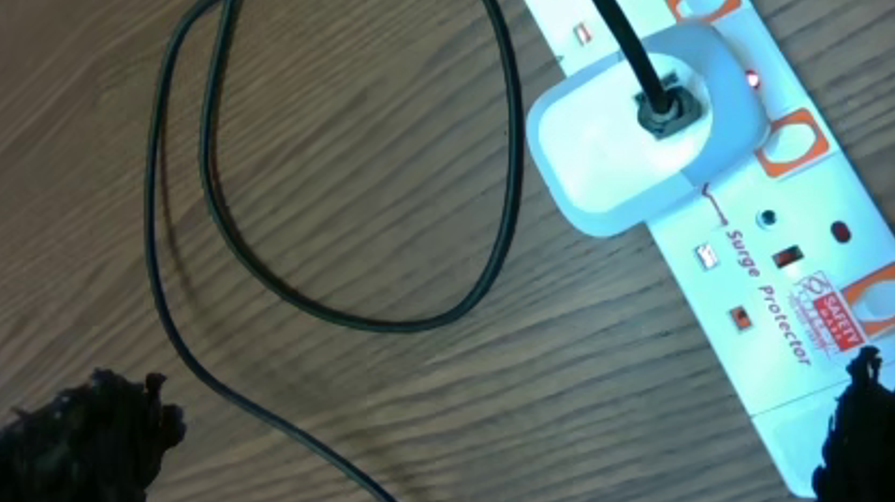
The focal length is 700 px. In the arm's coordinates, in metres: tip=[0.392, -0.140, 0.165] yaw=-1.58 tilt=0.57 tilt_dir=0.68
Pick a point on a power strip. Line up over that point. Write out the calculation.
Power strip: at (797, 277)
Where the gripper would land: (669, 264)
Offset right in the picture: about 0.040 m
Offset up in the picture: about -0.002 m
Picture right, in the arm's axes = (cos(yaw), sin(yaw)) = (cos(-1.58), sin(-1.58)) = (-0.009, -1.000)
Picture up, in the arm's axes = (-sin(yaw), cos(yaw)) = (1.000, -0.009)
Move = offset right * picture right + offset up * picture up = 0.040 * (-0.009, -1.000) + (-0.002) * (1.000, -0.009) = (-0.002, -0.040) m
New position = tip + move = (0.392, -0.140) + (-0.002, -0.040) = (0.390, -0.180) m
Distance to move = sqrt((-0.002)^2 + (-0.040)^2) = 0.040 m
Already lined up (within 0.02 m)? 0.040 >= 0.02, so no
